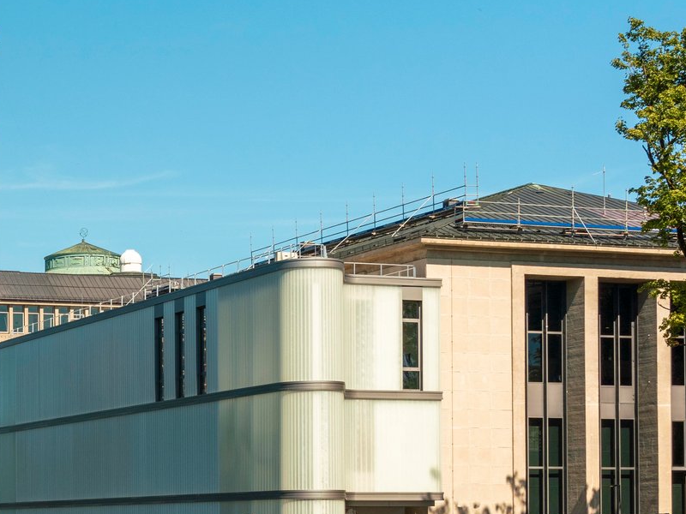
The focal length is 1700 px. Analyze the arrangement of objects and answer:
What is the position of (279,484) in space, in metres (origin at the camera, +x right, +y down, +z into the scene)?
(-1.89, 6.76, 50.30)

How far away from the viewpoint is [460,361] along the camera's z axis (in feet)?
215

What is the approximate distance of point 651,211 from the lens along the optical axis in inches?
2361

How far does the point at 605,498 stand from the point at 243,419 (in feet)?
72.9

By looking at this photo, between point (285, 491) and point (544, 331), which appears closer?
point (285, 491)

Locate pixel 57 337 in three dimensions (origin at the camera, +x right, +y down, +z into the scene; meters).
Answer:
(-11.70, 3.30, 68.91)

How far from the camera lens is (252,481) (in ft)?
170

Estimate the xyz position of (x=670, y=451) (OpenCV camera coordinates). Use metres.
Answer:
(13.21, 7.91, 69.79)

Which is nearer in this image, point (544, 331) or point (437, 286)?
point (437, 286)

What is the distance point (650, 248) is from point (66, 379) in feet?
79.2

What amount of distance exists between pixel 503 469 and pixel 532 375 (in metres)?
4.58

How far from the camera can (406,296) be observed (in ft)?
172

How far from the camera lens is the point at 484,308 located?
217ft

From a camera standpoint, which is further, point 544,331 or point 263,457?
point 544,331

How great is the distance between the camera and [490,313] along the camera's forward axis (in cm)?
6629

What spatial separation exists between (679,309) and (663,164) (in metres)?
5.75

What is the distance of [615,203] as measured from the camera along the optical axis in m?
77.0

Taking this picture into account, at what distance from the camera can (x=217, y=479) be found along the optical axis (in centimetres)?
5399

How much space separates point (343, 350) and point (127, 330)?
44.8 feet

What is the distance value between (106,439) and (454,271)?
48.4 ft

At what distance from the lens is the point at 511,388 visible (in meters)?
66.4
